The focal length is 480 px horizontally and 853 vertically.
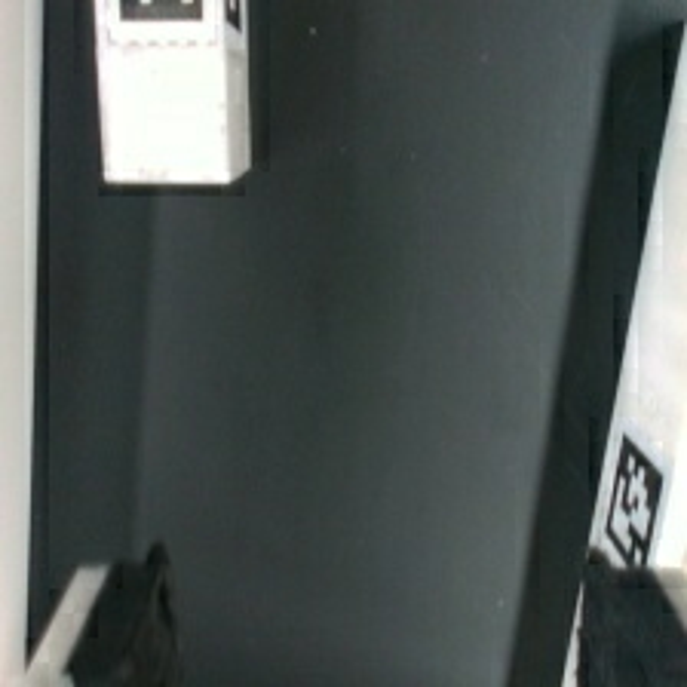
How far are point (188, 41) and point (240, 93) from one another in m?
0.021

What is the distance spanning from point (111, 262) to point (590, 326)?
0.151 m

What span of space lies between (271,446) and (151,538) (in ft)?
0.146

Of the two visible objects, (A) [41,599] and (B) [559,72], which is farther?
(A) [41,599]

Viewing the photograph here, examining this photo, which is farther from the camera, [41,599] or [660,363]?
[41,599]

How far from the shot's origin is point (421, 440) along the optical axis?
160mm

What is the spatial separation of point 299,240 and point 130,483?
7.2cm

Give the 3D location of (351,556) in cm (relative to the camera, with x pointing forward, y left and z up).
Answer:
(16.6, -0.1, -4.2)

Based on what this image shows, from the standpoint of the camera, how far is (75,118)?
0.473 ft

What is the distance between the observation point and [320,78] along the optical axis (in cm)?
14.4

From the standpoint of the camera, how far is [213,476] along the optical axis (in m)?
0.161

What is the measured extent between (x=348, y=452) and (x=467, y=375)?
0.042m

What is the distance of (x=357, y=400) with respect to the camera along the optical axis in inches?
6.21

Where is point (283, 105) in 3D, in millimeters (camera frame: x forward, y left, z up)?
(145, 19, 39)

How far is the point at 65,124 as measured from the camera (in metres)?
0.144

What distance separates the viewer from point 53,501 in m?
0.161

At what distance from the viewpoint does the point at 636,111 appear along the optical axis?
0.147 meters

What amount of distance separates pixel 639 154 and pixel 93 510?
18.5cm

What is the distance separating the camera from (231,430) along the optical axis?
0.159m

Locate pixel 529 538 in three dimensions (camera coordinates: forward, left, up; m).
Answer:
(0.166, -0.062, -0.038)
